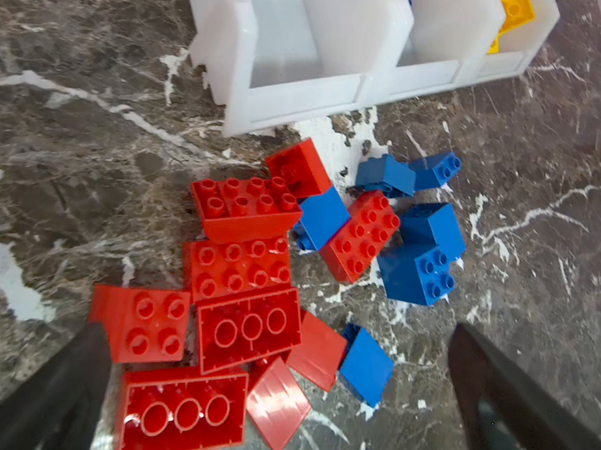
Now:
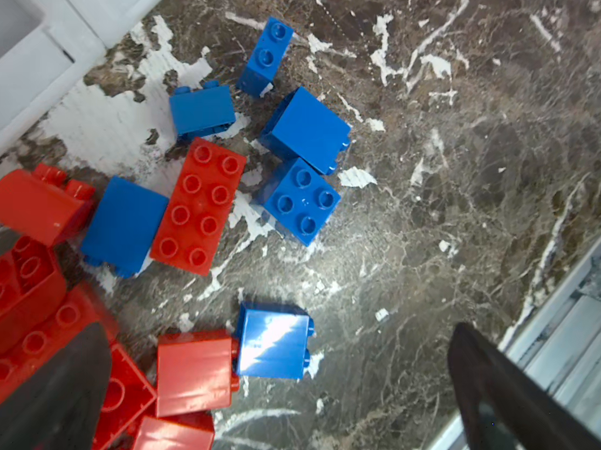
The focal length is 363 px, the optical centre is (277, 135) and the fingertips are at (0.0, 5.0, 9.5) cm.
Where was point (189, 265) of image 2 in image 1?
[351, 267]
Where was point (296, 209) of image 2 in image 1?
[430, 276]
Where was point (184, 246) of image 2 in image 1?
[352, 253]
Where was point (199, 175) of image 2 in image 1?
[377, 215]
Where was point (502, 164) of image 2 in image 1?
[520, 348]
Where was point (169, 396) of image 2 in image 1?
[299, 354]
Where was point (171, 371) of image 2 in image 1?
[308, 336]
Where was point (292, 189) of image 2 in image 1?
[433, 262]
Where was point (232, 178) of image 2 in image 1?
[389, 230]
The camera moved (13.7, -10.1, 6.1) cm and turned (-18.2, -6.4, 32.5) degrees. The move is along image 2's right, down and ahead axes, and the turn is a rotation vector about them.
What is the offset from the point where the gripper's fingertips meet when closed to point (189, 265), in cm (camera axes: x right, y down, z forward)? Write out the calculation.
In image 1: (351, 267)
Lens distortion: small
Without the rotation = (351, 267) rotated by (18.2, 6.4, -32.5) degrees = (417, 84)
Disparity in x = 417 − 189 = 228 px
Pixels from centre = 417 − 277 = 140 px
Depth = (focal length × move right − pixels from centre × move ahead) / disparity = (363 × 13.7 − 140 × 6.1) / 228 = (4973.1 − 854) / 228 = 4119.1 / 228 = 18.1 cm
Right of the camera ≈ -4.4 cm
Down from the camera ≈ 6.1 cm
From the fingertips = (right, down, depth) − fingertips = (-4.4, 6.1, 18.1) − (0.0, 5.0, 9.5) = (-4.4, 1.1, 8.6) cm
Is that point where the fingertips would close? no
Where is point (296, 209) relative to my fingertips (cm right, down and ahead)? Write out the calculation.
In image 1: (430, 276)
Lens distortion: small
Without the rotation = (430, 276) rotated by (18.2, 6.4, -32.5) degrees = (495, 48)
Disparity in x = 495 − 296 = 199 px
Pixels from centre = 495 − 277 = 218 px
Depth = (focal length × move right − pixels from centre × move ahead) / disparity = (363 × 13.7 − 218 × 6.1) / 199 = (4973.1 − 1329.8) / 199 = 3643.3 / 199 = 18.3 cm
Right of the camera ≈ 1.0 cm
Down from the camera ≈ 3.5 cm
From the fingertips = (right, down, depth) − fingertips = (1.0, 3.5, 18.3) − (0.0, 5.0, 9.5) = (1.0, -1.5, 8.8) cm
Is that point where the fingertips would close? no
